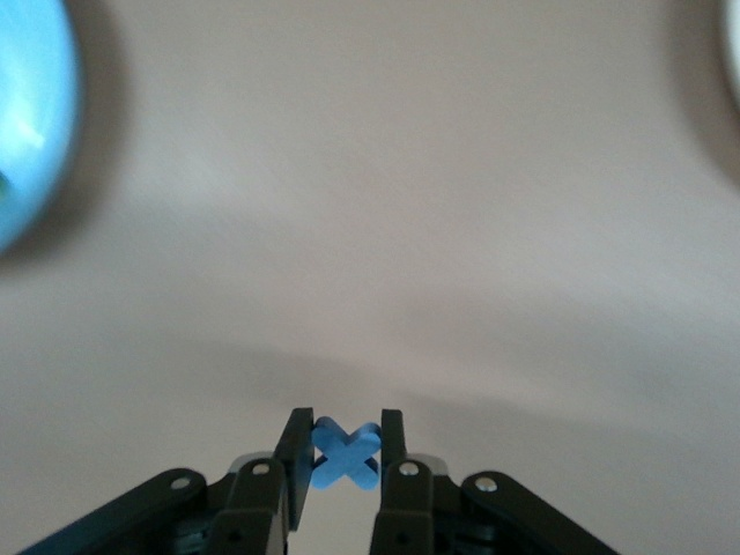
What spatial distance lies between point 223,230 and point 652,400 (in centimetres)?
23.4

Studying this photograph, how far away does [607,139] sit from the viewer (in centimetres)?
21.7

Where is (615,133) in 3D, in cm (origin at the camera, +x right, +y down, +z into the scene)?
(11.8, -7.3, 21.7)

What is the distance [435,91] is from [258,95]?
0.290ft

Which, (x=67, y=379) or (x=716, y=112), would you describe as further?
(x=67, y=379)

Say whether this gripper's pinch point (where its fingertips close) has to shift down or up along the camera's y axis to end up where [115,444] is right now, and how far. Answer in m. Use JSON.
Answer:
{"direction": "down", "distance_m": 0.025}

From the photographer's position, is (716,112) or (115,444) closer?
(716,112)

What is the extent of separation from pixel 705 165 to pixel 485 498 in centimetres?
20.5

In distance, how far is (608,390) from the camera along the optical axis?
0.225m

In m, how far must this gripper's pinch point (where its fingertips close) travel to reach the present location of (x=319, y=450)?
0.009

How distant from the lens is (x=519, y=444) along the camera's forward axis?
229 millimetres

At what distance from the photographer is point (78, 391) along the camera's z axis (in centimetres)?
23.9

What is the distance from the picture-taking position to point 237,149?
22.6 cm

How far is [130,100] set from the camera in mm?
227

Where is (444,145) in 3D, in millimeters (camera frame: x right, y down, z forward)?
(35, -68, 221)

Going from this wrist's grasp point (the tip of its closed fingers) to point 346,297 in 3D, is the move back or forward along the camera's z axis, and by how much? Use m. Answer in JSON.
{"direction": "forward", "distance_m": 0.064}

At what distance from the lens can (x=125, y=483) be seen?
240 mm

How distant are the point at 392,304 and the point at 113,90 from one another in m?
0.179

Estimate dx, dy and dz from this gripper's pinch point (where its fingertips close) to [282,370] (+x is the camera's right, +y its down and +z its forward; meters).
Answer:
(-0.037, -0.017, 0.068)

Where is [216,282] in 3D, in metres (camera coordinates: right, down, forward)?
(-0.081, 0.000, 0.231)

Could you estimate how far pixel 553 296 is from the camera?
223 mm

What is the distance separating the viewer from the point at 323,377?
0.231m

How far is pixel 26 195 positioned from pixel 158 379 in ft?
0.360

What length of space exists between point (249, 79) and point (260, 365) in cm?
14.6
